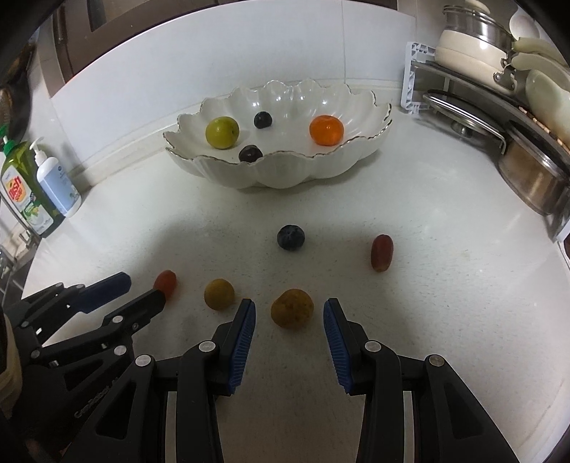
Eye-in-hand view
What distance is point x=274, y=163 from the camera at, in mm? 161 mm
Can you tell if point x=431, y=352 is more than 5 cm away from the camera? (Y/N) Y
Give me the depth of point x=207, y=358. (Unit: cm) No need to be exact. 7 cm
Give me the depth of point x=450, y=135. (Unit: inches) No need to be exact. 12 in
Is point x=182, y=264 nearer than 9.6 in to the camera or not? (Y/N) Y
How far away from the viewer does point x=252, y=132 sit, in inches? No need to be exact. 13 in
